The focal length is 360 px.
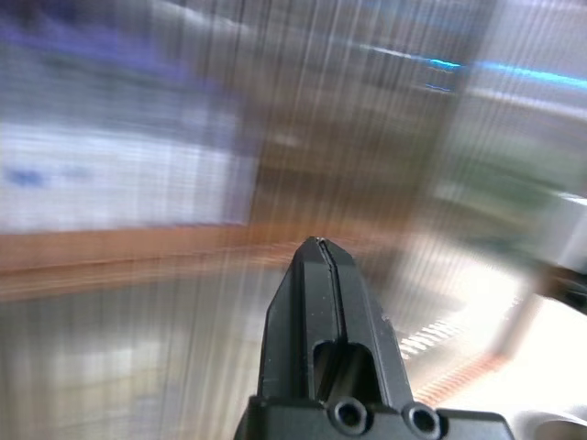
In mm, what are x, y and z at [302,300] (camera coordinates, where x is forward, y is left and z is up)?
(75, -2, -16)

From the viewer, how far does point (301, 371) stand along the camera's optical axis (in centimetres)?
6.4

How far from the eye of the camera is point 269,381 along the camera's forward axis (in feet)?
0.215

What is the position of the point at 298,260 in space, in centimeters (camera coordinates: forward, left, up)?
(8.8, -0.1, -1.0)

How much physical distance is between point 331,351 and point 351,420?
0.015 m

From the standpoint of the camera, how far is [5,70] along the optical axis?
0.381 ft

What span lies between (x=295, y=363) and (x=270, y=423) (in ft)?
0.044

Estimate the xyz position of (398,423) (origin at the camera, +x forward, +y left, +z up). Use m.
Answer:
(0.056, -0.016, -0.032)

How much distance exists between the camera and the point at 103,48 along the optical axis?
5.02 inches

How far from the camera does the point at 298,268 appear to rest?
3.36 inches

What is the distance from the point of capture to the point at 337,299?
0.077 m

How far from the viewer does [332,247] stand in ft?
0.311

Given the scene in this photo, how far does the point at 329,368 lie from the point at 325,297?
0.046ft

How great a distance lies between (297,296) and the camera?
0.253ft

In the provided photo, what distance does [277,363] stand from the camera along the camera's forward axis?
0.220ft

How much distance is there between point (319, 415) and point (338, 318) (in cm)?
2.2
